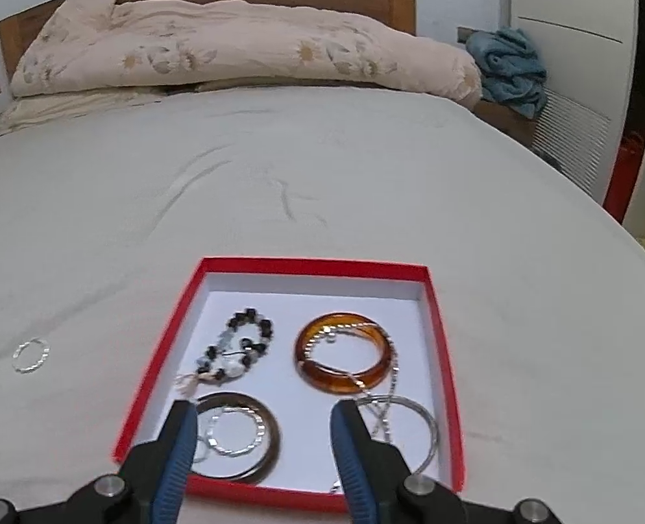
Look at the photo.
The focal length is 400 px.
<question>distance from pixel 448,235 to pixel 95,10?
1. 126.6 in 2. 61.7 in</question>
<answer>2. 61.7 in</answer>
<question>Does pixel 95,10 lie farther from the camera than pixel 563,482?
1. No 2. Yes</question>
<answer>2. Yes</answer>
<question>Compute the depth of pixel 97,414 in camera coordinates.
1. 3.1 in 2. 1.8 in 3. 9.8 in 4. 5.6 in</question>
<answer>3. 9.8 in</answer>
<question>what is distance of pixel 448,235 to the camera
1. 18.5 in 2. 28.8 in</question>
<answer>1. 18.5 in</answer>
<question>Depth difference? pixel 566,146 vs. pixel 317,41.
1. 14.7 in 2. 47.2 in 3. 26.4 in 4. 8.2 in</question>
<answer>4. 8.2 in</answer>
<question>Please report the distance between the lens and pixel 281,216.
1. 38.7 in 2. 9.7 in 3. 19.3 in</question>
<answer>3. 19.3 in</answer>
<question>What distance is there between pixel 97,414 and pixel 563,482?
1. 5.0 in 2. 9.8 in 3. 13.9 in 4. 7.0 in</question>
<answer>3. 13.9 in</answer>
